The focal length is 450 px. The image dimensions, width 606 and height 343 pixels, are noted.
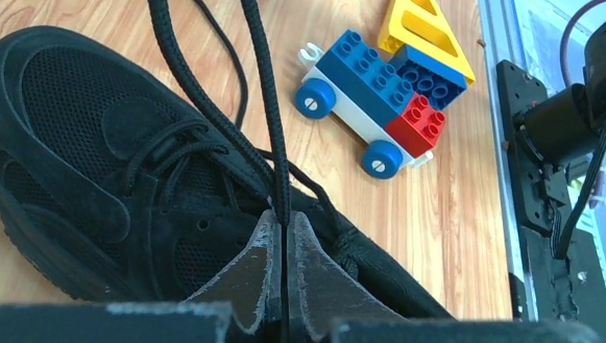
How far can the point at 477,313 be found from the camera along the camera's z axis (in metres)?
0.32

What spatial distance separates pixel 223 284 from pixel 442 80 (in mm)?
336

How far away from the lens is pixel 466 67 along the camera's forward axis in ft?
1.34

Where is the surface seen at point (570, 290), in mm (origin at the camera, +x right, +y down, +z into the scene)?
(225, 100, 385)

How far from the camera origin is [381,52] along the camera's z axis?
396 millimetres

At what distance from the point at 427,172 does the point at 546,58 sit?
321 mm

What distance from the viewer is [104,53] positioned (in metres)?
0.20

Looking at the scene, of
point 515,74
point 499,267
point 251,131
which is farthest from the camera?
point 515,74

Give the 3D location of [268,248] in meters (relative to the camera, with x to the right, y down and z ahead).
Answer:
(-0.008, 0.018, 0.107)

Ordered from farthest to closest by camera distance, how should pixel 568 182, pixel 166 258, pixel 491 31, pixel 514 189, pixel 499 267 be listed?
pixel 491 31 > pixel 568 182 > pixel 514 189 > pixel 499 267 > pixel 166 258

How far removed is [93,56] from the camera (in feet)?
0.62

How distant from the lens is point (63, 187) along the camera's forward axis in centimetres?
16.4

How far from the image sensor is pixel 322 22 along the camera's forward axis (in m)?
0.38

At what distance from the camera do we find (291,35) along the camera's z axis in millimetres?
350

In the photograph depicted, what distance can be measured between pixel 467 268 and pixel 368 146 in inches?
4.69

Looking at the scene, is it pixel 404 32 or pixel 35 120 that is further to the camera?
pixel 404 32

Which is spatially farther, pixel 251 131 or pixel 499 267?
pixel 499 267

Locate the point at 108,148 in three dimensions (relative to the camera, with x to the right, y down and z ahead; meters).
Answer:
(-0.072, -0.009, 0.165)

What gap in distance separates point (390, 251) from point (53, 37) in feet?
0.76

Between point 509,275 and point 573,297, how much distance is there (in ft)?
0.23

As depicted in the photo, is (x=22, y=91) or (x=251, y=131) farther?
(x=251, y=131)

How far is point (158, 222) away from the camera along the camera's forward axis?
15.9 centimetres

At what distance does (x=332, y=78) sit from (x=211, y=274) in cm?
18.6
